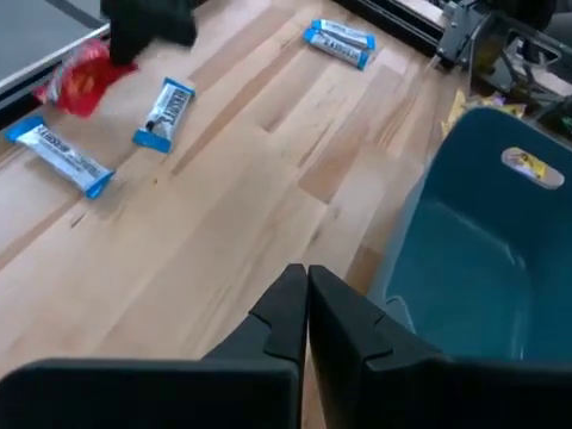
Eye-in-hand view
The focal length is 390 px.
### How far am I from the blue packet near 29,132, measured at the fingertips?
(A) 41.1 in
(B) 12.0 in
(C) 6.5 in
(D) 22.2 in
(B) 12.0 in

### How far am I from the red candy packet near 87,73, measured at the fingertips?
(A) 22.2 in
(B) 39.4 in
(C) 12.6 in
(C) 12.6 in

